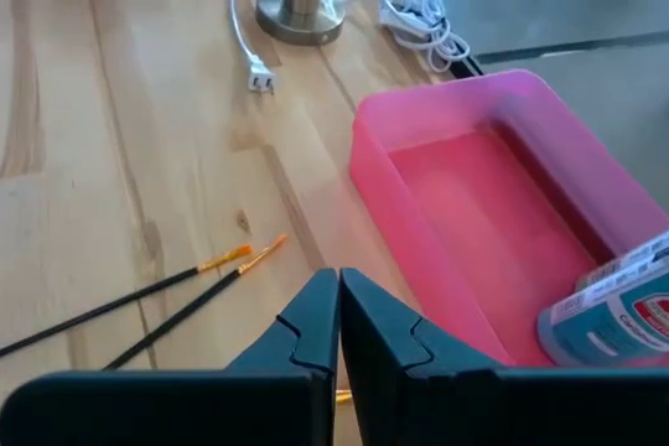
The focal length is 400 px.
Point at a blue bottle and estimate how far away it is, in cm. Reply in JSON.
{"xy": [633, 317], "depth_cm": 22.3}
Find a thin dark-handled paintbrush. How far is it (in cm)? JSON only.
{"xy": [242, 252], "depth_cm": 29.2}
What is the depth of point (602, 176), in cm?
32.9
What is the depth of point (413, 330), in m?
0.07
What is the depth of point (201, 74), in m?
0.38
